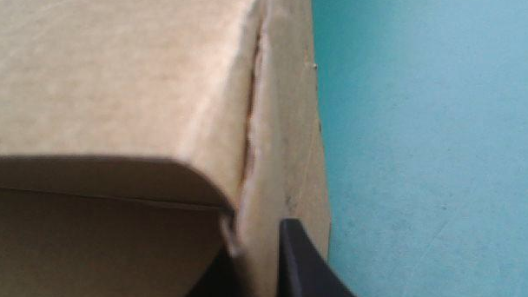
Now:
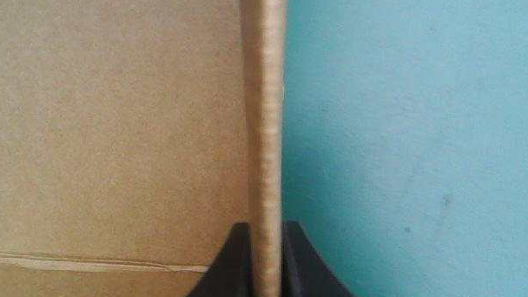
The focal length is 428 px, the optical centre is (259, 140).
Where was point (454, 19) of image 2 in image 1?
out of view
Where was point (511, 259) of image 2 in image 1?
out of view
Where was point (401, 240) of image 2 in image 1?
out of view
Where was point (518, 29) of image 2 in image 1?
out of view
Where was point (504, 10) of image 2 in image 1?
out of view
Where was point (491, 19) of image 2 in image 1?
out of view
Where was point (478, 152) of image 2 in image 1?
out of view
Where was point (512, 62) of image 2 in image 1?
out of view
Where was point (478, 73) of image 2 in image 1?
out of view
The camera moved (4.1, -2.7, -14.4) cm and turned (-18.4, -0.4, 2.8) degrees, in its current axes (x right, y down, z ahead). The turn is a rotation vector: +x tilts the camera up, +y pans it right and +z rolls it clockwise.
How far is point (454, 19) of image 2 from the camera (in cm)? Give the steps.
Match in image 1: out of view, so can't triangulate
Depth by eye ~ 37.3 cm
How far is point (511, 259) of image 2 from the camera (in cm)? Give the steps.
Match in image 1: out of view, so can't triangulate
Depth by eye ~ 32.4 cm
